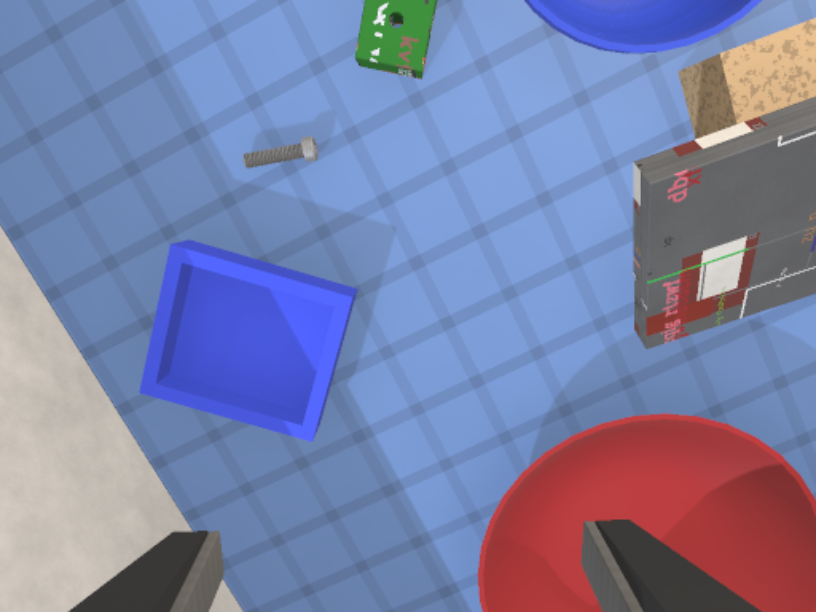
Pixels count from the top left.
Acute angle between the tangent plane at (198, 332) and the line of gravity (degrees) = 90
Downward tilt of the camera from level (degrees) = 78
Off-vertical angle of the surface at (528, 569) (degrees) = 62
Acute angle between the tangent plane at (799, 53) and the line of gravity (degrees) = 90
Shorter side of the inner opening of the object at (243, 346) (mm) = 67
